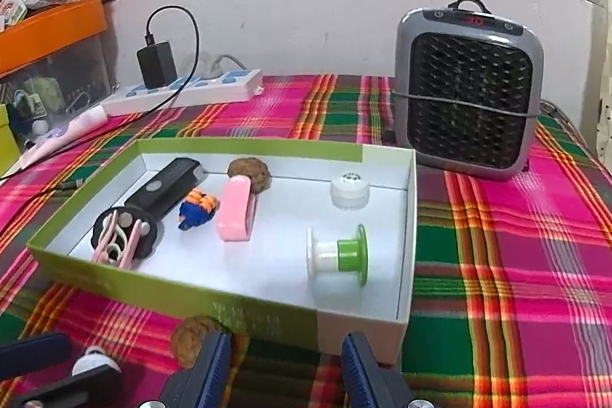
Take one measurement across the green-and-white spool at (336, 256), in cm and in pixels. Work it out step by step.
Real size: about 3.0 cm
Edges: (306, 257), (367, 255)
Size in the image = sqrt((367 - 306)^2 + (257 - 255)^2) = 61 px
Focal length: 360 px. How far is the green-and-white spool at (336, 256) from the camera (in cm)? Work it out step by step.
Distance from the camera = focal length * real size / size in the image = 360 * 3.0 / 61 = 17.7 cm
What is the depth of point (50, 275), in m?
0.21
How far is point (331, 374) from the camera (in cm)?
15.6
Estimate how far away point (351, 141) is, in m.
0.32
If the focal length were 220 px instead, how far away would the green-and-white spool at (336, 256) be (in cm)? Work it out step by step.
Distance from the camera = focal length * real size / size in the image = 220 * 3.0 / 61 = 10.8 cm
